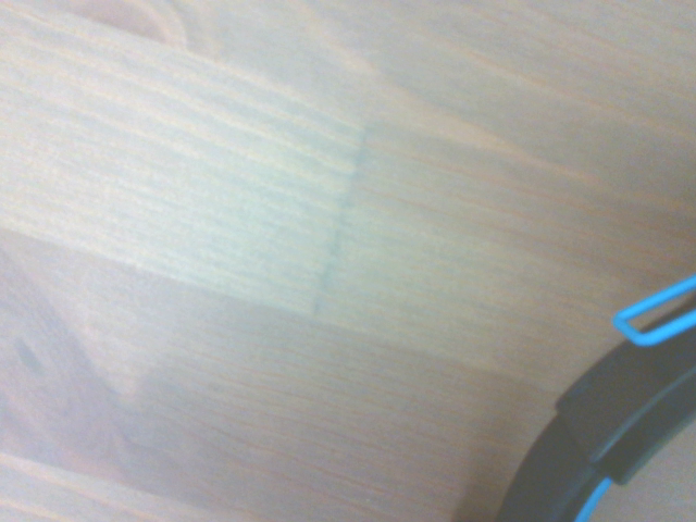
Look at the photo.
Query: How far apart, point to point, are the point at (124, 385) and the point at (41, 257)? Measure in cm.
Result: 3.1 centimeters
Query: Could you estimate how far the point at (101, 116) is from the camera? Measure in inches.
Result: 5.1 inches
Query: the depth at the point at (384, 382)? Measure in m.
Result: 0.138 meters
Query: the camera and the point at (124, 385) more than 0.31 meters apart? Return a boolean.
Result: false
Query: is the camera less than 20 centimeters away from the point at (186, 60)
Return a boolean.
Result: true
